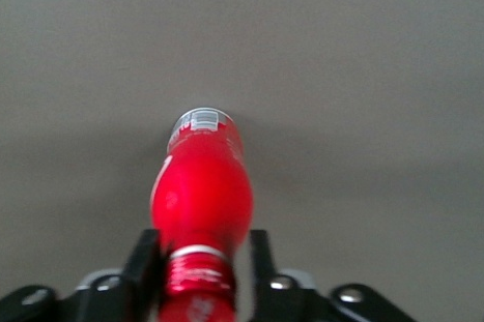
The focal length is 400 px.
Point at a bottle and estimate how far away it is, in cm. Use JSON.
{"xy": [201, 194], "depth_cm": 15.9}
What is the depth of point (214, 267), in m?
0.126
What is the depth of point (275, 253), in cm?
32.5
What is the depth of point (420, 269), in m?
0.331
